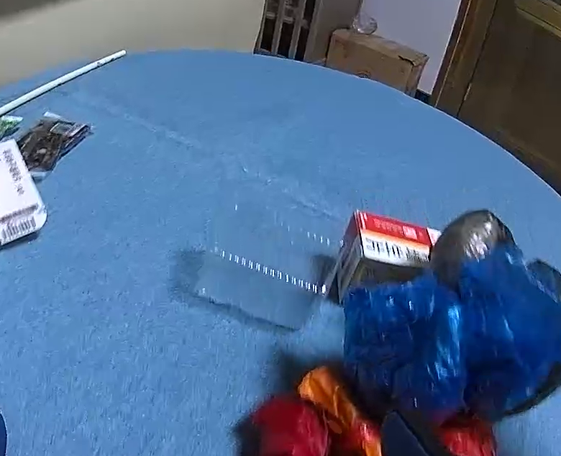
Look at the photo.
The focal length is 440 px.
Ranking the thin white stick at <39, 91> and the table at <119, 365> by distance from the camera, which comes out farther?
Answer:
thin white stick
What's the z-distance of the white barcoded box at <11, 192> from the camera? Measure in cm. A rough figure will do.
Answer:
28
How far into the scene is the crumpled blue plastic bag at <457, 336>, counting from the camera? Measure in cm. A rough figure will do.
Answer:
17
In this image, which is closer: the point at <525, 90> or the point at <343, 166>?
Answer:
point at <343, 166>
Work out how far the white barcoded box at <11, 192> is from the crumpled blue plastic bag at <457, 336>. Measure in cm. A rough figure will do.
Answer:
30
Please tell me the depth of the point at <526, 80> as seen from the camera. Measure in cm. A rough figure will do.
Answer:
216
